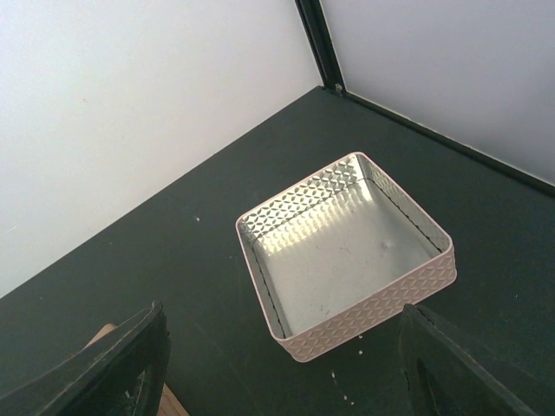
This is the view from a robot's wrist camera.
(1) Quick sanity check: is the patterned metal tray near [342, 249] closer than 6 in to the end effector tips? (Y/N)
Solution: N
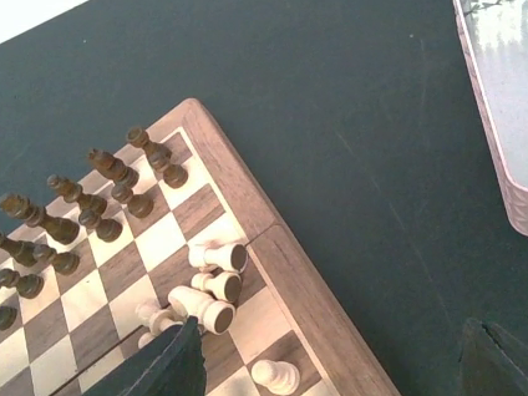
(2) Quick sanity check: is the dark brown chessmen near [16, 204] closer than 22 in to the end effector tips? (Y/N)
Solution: Y
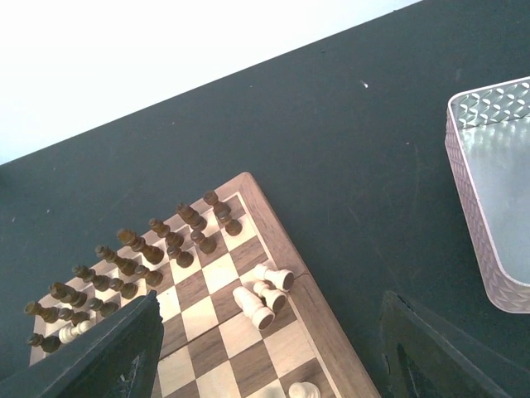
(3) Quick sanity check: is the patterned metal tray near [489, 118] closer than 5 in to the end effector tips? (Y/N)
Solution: N
